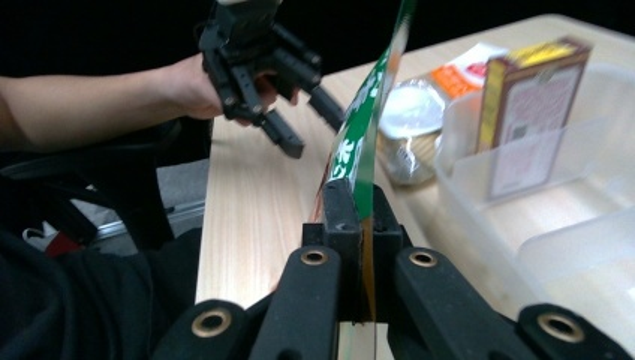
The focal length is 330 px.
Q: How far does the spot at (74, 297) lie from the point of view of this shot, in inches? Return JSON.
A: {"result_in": 11.5}
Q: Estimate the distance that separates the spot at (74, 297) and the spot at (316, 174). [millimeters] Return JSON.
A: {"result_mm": 258}
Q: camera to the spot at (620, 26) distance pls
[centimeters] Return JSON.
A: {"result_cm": 114.4}
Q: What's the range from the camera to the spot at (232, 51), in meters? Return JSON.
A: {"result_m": 0.268}
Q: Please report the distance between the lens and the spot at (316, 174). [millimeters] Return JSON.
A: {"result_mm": 367}
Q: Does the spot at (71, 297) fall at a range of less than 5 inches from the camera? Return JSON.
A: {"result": false}
